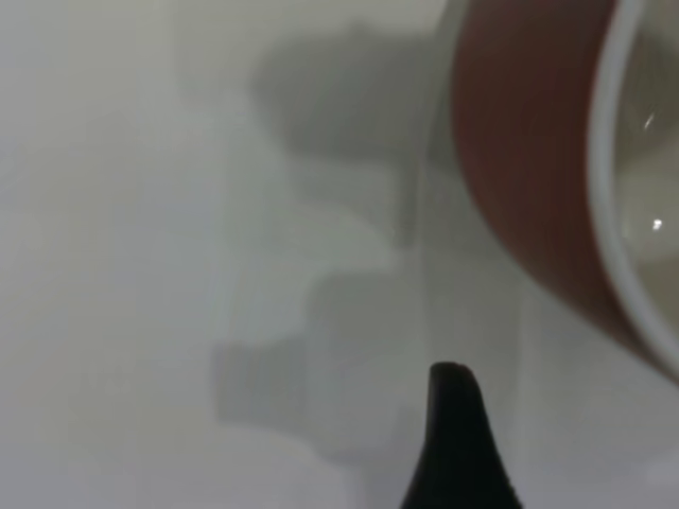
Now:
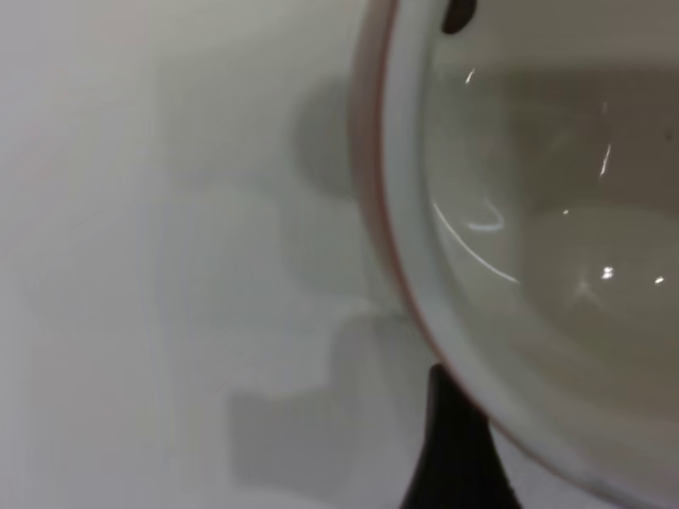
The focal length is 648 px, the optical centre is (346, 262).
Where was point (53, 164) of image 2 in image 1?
out of view
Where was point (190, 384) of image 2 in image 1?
out of view
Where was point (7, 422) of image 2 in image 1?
out of view
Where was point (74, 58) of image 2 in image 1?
out of view
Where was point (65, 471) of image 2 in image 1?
out of view
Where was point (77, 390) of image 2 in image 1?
out of view
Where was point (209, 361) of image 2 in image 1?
out of view
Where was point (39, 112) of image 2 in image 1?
out of view
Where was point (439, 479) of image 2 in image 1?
on the gripper
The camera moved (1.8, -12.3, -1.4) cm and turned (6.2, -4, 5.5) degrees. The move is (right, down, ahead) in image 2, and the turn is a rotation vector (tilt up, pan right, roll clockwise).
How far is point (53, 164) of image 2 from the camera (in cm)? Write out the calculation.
Same point in image 1: out of view, so can't triangulate
Estimated depth ≈ 17.7 cm
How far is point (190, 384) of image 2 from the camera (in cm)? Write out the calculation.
Same point in image 1: out of view, so can't triangulate
Estimated depth ≈ 18.6 cm
